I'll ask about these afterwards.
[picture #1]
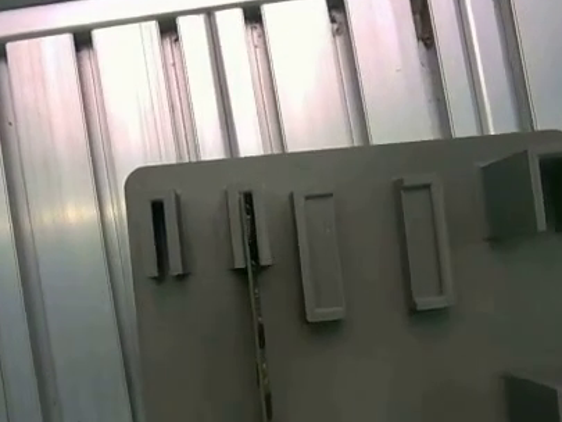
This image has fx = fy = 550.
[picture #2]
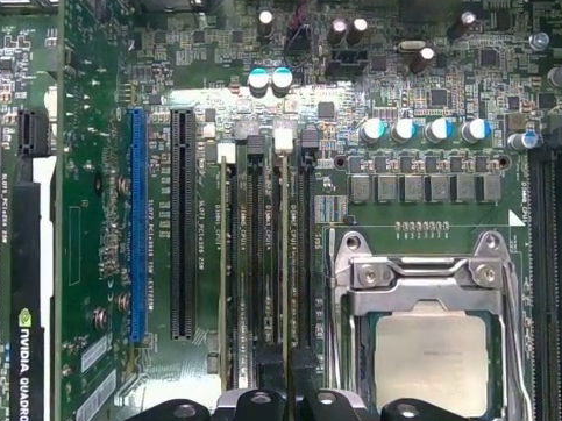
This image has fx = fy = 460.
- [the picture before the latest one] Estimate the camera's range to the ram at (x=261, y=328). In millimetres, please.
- 237mm
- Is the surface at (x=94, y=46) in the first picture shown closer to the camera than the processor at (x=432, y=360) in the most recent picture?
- no
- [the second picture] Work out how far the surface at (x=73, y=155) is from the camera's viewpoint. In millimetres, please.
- 120mm
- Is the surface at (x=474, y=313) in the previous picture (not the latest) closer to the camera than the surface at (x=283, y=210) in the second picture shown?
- no
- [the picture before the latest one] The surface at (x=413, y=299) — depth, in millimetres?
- 240mm
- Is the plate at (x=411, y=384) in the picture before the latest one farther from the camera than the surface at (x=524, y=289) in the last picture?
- yes
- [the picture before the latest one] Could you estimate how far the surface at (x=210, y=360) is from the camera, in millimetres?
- 235mm
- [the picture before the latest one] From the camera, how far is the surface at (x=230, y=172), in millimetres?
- 245mm
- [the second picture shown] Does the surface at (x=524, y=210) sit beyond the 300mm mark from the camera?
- no
